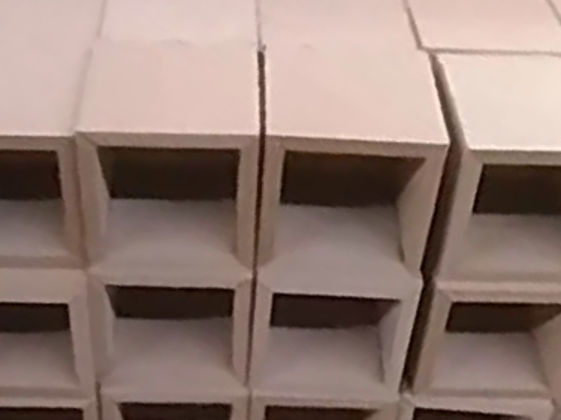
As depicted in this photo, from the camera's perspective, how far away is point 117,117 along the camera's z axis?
0.326 m

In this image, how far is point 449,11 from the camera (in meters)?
0.402

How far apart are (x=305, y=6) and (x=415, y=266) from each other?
0.386 feet

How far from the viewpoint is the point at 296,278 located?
0.360 meters

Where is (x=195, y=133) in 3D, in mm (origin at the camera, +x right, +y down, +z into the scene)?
(-28, -25, 320)

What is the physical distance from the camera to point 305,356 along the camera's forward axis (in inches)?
15.70

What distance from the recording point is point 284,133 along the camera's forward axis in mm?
323

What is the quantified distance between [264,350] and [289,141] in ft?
0.345

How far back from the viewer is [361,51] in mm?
368

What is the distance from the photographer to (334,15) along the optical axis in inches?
15.42

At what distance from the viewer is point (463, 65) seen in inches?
14.46

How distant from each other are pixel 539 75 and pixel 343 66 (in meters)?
0.074

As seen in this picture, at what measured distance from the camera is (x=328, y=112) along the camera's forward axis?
0.332m

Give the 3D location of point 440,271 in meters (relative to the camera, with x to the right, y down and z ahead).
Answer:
(0.058, 0.023, 0.360)

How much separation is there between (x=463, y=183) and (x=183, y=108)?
0.099 metres

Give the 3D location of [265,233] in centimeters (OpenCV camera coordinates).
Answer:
(-0.6, 0.9, 35.1)
